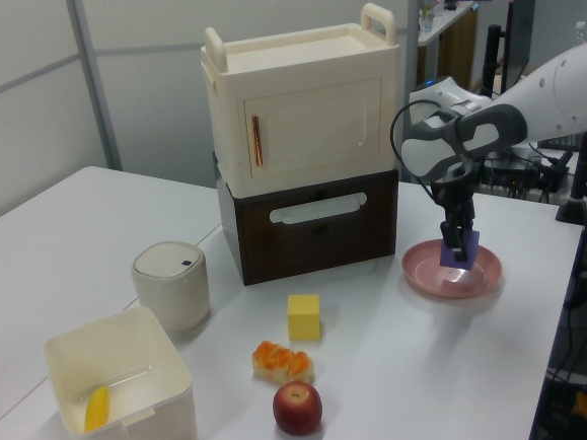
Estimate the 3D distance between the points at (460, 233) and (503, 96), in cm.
38.6
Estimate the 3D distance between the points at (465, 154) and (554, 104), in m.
0.156
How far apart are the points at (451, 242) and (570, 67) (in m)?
0.477
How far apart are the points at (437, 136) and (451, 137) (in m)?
0.029
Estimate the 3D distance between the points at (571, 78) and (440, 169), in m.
0.266
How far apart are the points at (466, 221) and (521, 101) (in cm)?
45.1
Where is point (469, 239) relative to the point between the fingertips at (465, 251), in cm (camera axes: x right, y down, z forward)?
1.3, -2.5, 1.6
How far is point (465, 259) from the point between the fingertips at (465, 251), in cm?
3.6
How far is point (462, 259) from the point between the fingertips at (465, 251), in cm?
4.3
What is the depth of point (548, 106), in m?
0.799
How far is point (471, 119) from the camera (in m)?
0.885
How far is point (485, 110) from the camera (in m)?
0.869
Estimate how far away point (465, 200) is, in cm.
115.6
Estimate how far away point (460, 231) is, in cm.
118.6
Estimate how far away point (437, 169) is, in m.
0.992
